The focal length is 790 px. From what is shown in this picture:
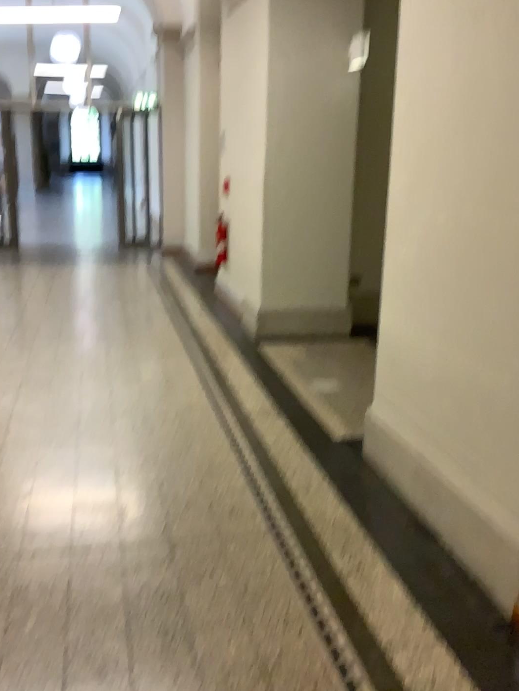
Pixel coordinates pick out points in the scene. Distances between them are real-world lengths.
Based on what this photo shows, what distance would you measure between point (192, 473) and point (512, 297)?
1843 mm

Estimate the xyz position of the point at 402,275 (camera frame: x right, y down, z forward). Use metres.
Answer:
(0.65, -0.32, 3.65)

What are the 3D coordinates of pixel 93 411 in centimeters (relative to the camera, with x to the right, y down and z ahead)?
(-101, 40, 471)

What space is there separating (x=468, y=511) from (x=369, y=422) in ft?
3.81

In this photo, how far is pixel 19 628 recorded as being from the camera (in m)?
2.58

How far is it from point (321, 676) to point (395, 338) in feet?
5.87

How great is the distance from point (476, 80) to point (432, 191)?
1.67ft

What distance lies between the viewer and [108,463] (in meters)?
3.97

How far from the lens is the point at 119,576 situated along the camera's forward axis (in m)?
2.92

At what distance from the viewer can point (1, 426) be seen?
14.6 ft

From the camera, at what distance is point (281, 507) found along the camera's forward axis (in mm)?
3549

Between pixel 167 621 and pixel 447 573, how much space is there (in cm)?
109

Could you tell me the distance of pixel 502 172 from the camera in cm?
275

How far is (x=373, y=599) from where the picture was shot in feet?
9.25

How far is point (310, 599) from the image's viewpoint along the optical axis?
2.81m

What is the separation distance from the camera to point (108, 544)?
3158 mm

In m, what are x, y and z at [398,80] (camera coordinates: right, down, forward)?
(0.62, -1.18, 3.58)
